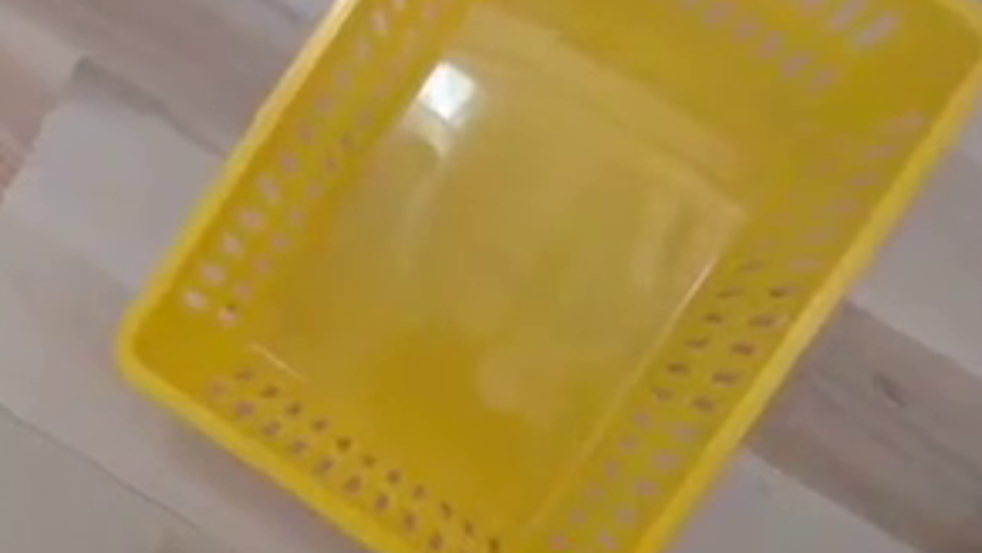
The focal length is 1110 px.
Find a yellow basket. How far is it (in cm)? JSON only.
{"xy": [619, 106], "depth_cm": 27.1}
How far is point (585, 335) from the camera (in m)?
0.273
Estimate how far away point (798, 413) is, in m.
0.271
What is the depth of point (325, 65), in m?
0.224
